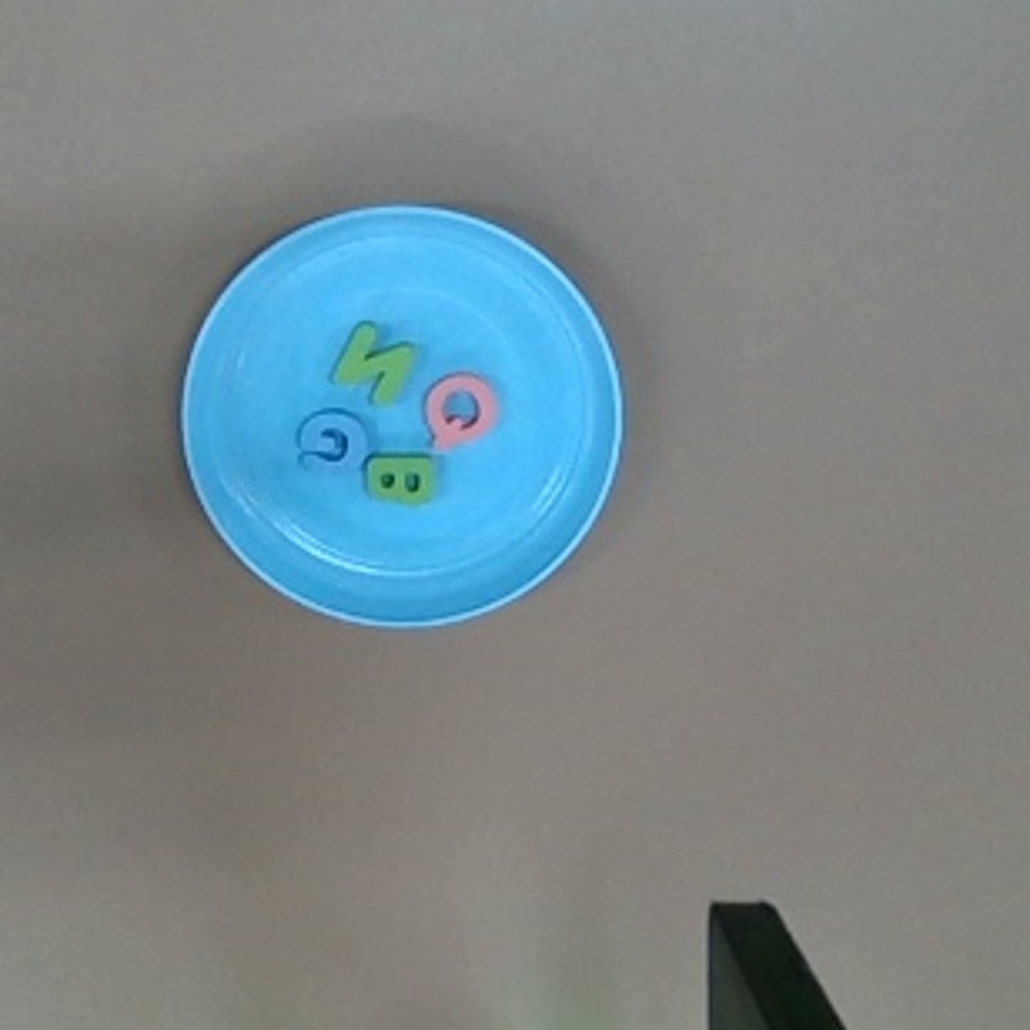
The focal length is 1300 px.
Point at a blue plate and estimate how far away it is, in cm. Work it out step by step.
Position in the image: (399, 392)
Opposite edges: (185, 418), (620, 418)
Size in pixels = 620 − 185 = 435 px
Real size ≈ 19.7 cm
Depth = focal length × real size ÷ size in pixels = 1300 × 19.7 ÷ 435 = 58.9 cm
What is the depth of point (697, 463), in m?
0.614
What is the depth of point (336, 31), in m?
0.555
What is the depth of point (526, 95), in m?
0.563
